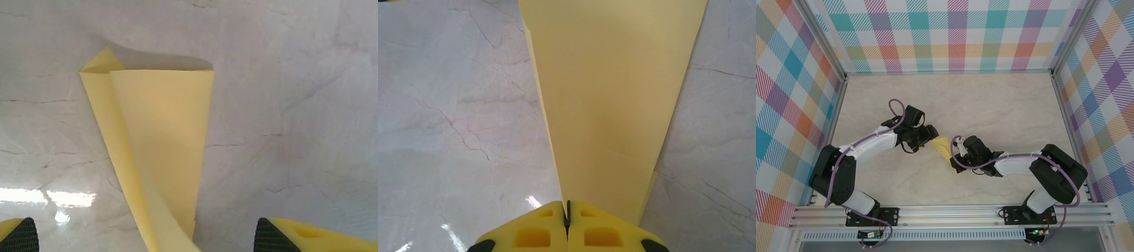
Input: How far should the hand move laterally to line up with the paper seen at (159, 145)? Use a full sentence.
Output: Measured sideways from the fingers, the position of the paper seen at (159, 145) is 0.009 m to the right.
Input: Distance the end effector must still advance to draw even with the paper seen at (159, 145)? Use a full sentence.
Output: The forward distance from the fingertips along the approach axis to the paper seen at (159, 145) is 0.079 m.
